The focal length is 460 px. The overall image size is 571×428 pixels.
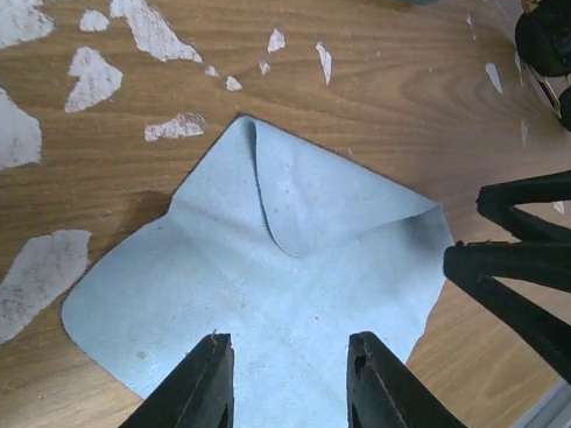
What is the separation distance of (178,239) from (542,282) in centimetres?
12.1

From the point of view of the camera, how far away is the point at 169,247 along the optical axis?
0.440 feet

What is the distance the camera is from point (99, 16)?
12.0cm

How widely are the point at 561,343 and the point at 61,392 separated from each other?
6.49 inches

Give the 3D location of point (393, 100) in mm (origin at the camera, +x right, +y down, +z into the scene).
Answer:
(47, -50, 199)

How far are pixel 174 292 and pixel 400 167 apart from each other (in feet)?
0.381

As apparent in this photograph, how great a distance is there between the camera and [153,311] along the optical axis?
131 mm

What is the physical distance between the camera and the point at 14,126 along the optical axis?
10.8 centimetres

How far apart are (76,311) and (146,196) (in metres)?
0.035

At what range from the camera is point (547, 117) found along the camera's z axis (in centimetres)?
30.5

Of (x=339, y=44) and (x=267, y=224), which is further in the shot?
(x=339, y=44)

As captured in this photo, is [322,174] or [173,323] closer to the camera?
[173,323]

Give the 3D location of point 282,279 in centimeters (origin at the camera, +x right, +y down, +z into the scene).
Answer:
(-0.1, 2.3, 16.1)

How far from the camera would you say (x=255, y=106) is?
153 millimetres

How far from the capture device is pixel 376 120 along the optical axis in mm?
193

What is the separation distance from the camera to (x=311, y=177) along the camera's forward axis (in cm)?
17.0

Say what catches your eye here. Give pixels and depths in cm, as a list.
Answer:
- light blue cloth (266, 310): 15.7 cm

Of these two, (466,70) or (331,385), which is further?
(466,70)
